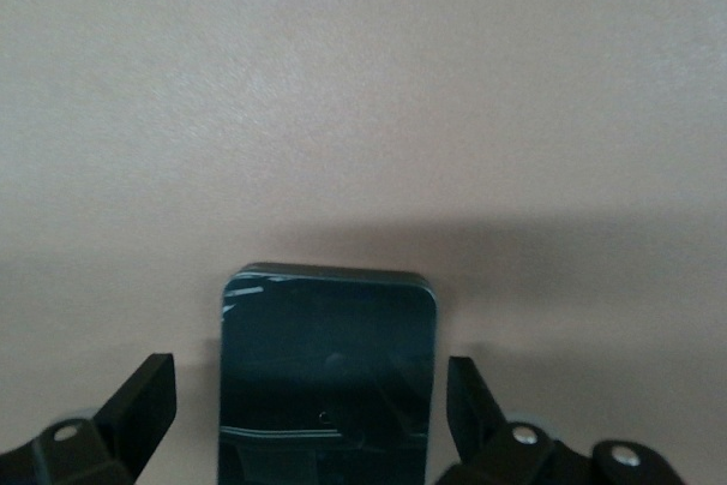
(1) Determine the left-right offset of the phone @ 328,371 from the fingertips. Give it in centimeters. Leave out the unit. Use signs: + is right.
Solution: 0.5
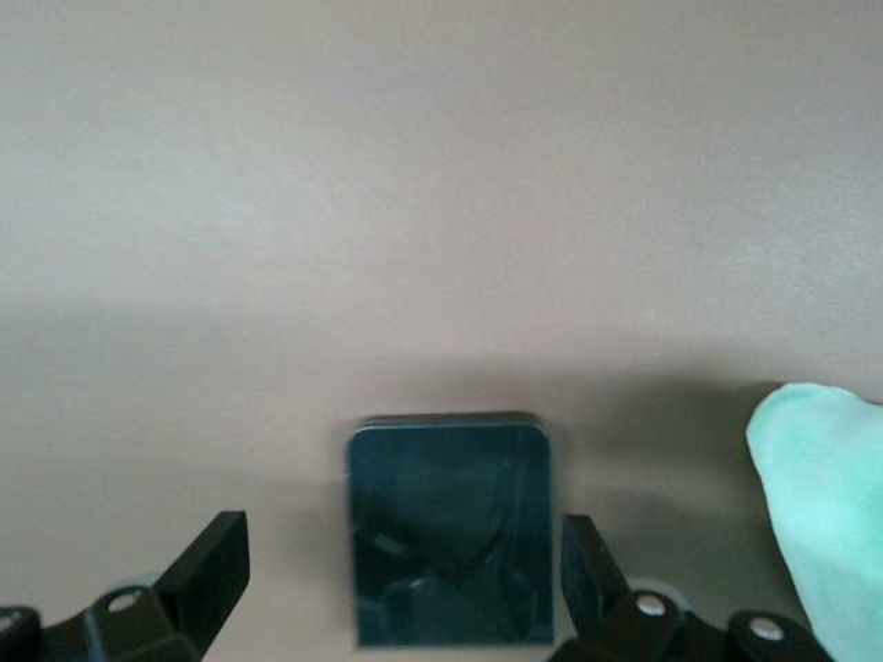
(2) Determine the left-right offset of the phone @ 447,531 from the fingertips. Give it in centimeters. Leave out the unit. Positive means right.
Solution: 1.2
